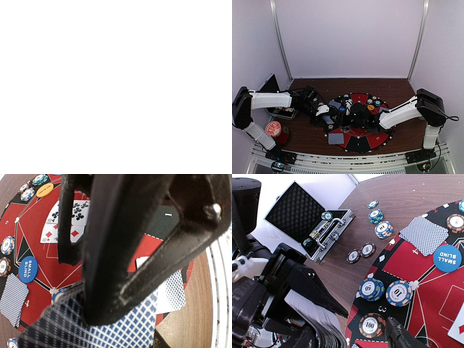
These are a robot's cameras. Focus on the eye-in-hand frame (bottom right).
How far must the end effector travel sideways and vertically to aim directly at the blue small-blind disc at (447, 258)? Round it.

Right by 15 centimetres, up by 3 centimetres.

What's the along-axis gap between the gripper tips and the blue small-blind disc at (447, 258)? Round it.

7 centimetres.

